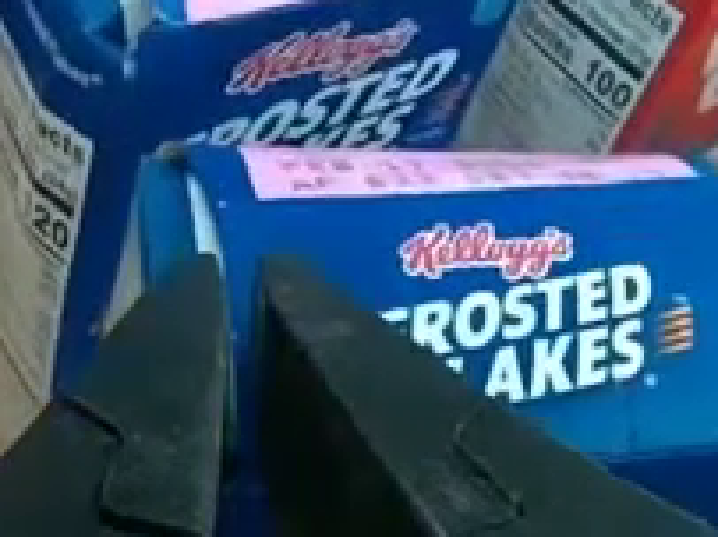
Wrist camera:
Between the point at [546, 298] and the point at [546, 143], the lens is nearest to the point at [546, 298].
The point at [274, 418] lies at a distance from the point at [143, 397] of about 2.0 cm.
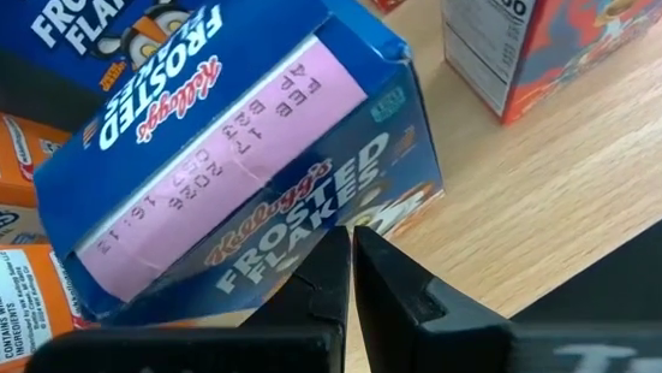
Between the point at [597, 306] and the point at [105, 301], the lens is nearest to the point at [105, 301].
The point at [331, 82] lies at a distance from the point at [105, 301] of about 7.4 cm.
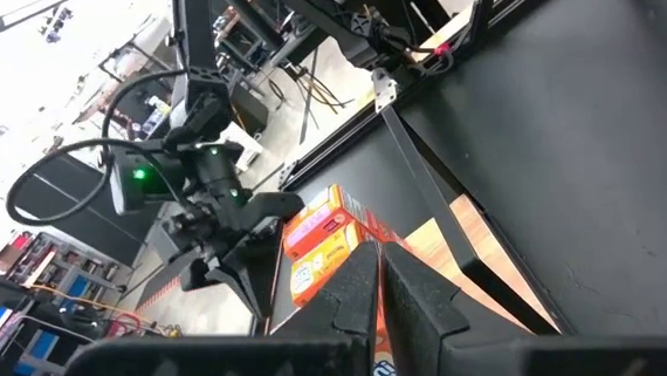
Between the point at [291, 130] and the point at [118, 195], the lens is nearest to the point at [118, 195].
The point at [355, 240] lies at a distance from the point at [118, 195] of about 25.8 cm.
